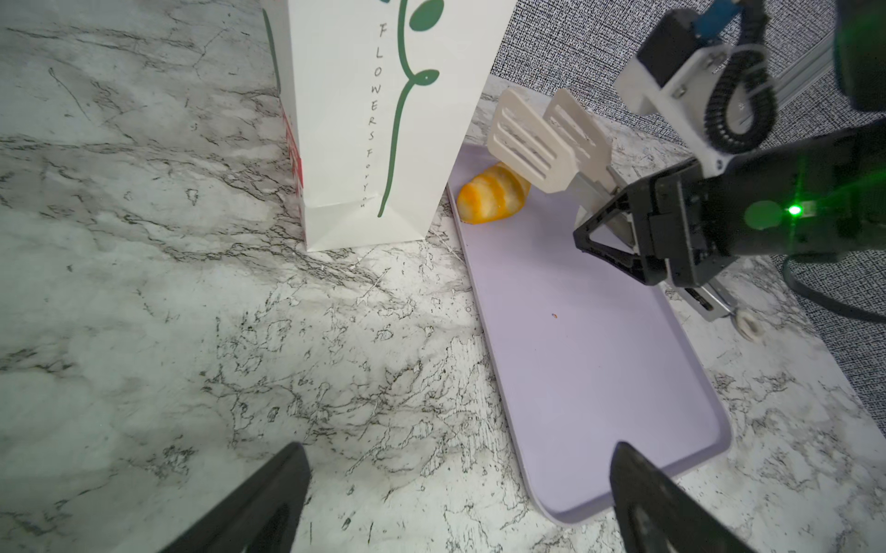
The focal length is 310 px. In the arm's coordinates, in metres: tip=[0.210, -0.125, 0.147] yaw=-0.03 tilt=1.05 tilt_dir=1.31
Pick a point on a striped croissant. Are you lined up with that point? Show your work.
Striped croissant: at (493, 194)
Spot straight below the gripper: (375, 473)
Error right in the picture ≈ 0.091 m
Error up in the picture ≈ 0.244 m
Picture right, in the arm's axes = (cos(yaw), sin(yaw)) = (cos(-0.03), sin(-0.03)) = (1.000, -0.030)
Picture up, in the arm's axes = (-sin(yaw), cos(yaw)) = (0.030, 1.000)
Move = error right × picture right + error up × picture up = 0.091 × (1.000, -0.030) + 0.244 × (0.030, 1.000) = (0.098, 0.241) m
New position = tip + move = (0.210, -0.125) + (0.098, 0.241) = (0.308, 0.116) m
Length of the move = √(0.098² + 0.241²) = 0.260 m
Lined up (within 0.02 m)? 0.260 ≥ 0.02, so no
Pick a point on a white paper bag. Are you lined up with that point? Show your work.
White paper bag: at (383, 67)
Spot straight below the gripper: (375, 473)
Error right in the picture ≈ -0.041 m (as if seen from straight overhead; perspective puts the point's pixel right of the landing spot)
Error up in the picture ≈ 0.174 m
Picture right, in the arm's axes = (cos(yaw), sin(yaw)) = (cos(-0.03), sin(-0.03)) = (1.000, -0.030)
Picture up, in the arm's axes = (-sin(yaw), cos(yaw)) = (0.030, 1.000)
Move = error right × picture right + error up × picture up = -0.041 × (1.000, -0.030) + 0.174 × (0.030, 1.000) = (-0.036, 0.175) m
New position = tip + move = (0.210, -0.125) + (-0.036, 0.175) = (0.174, 0.050) m
Length of the move = √((-0.036)² + 0.175²) = 0.179 m
Lined up (within 0.02 m)? 0.179 ≥ 0.02, so no
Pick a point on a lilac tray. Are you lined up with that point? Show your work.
Lilac tray: at (595, 361)
Spot straight below the gripper: (375, 473)
Error right in the picture ≈ 0.210 m
Error up in the picture ≈ 0.092 m
Picture right, in the arm's axes = (cos(yaw), sin(yaw)) = (cos(-0.03), sin(-0.03)) = (1.000, -0.030)
Picture up, in the arm's axes = (-sin(yaw), cos(yaw)) = (0.030, 1.000)
Move = error right × picture right + error up × picture up = 0.210 × (1.000, -0.030) + 0.092 × (0.030, 1.000) = (0.213, 0.086) m
New position = tip + move = (0.210, -0.125) + (0.213, 0.086) = (0.423, -0.039) m
Length of the move = √(0.213² + 0.086²) = 0.230 m
Lined up (within 0.02 m)? 0.230 ≥ 0.02, so no
